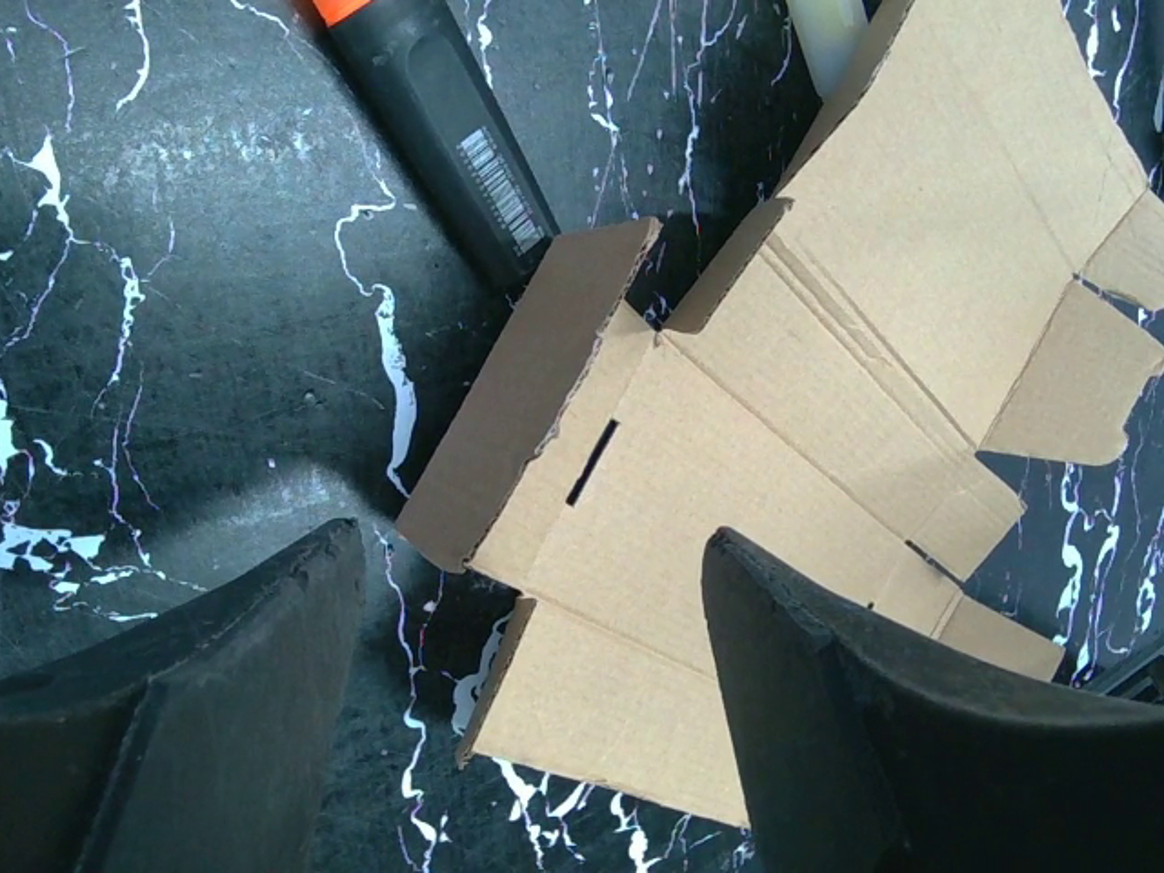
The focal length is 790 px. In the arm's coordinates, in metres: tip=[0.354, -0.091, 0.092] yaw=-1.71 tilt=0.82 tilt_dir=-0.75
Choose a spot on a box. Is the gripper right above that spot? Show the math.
Box: pixel (895, 335)
Spot straight below the gripper: (462, 498)
Gap right in the picture ≈ 0.192 m
Gap up in the picture ≈ 0.025 m
Picture right, in the arm's axes = (cos(yaw), sin(yaw)) = (cos(-1.71), sin(-1.71)) = (-0.139, -0.990)
Picture up, in the arm's axes = (-sin(yaw), cos(yaw)) = (0.990, -0.139)
Move = gap right · picture right + gap up · picture up = 0.192 · (-0.139, -0.990) + 0.025 · (0.990, -0.139) = (-0.002, -0.194) m
Goal = tip + move = (0.354, -0.091) + (-0.002, -0.194) = (0.352, -0.285) m
Distance to move = √((-0.002)² + (-0.194)²) = 0.194 m
Lined up (within 0.02 m)? 0.194 ≥ 0.02, so no
